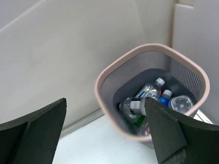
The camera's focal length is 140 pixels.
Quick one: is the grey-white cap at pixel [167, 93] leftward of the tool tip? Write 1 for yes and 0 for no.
0

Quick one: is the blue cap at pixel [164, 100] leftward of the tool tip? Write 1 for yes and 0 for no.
0

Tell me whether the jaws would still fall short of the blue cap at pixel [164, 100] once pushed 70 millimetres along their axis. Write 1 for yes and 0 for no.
1

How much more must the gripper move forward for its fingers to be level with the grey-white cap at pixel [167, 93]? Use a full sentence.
The forward offset of the grey-white cap at pixel [167, 93] from the gripper's fingertips along the gripper's axis is 20.5 centimetres.

